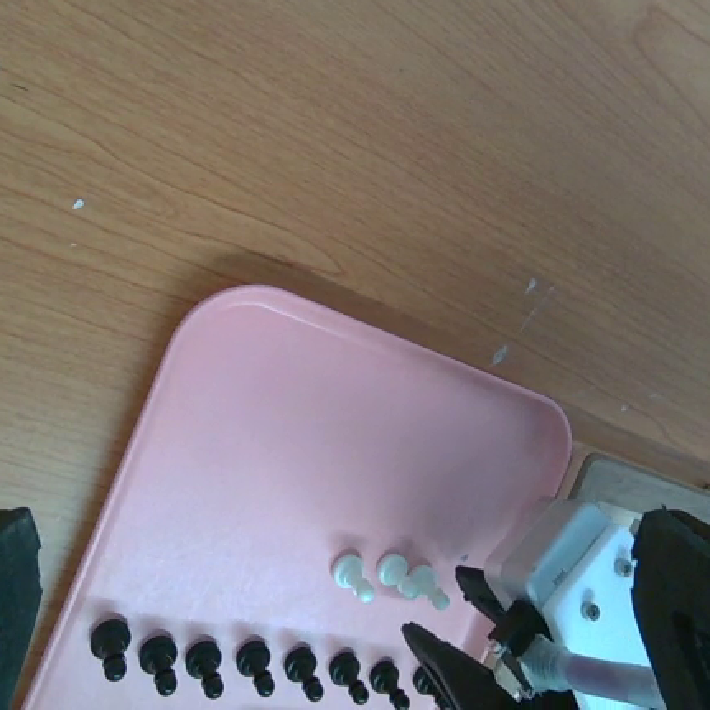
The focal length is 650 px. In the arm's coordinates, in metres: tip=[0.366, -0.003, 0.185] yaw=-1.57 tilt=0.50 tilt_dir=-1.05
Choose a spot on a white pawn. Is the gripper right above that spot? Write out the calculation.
White pawn: at (346, 570)
Going straight down, the gripper lands at: (144, 330)
Offset right in the image: about 0.083 m
Offset up in the image: about -0.120 m
Image right, in the arm's axes = (cos(yaw), sin(yaw)) = (cos(-1.57), sin(-1.57)) = (0.001, -1.000)
Image up, in the arm's axes = (-sin(yaw), cos(yaw)) = (1.000, 0.001)
Move = offset right * image right + offset up * image up = 0.083 * (0.001, -1.000) + (-0.120) * (1.000, 0.001) = (-0.120, -0.083) m
Goal = tip + move = (0.366, -0.003) + (-0.120, -0.083) = (0.246, -0.086) m
Distance to move = sqrt((-0.120)^2 + (-0.083)^2) = 0.146 m
Lined up (within 0.02 m)? 0.146 >= 0.02, so no
